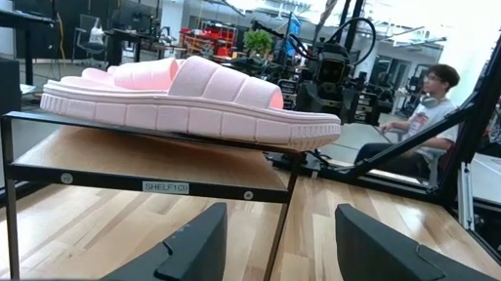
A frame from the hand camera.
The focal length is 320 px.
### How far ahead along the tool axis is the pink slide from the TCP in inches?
5.0 inches

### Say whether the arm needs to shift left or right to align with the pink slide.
left

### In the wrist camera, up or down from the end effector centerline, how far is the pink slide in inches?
0.9 inches up

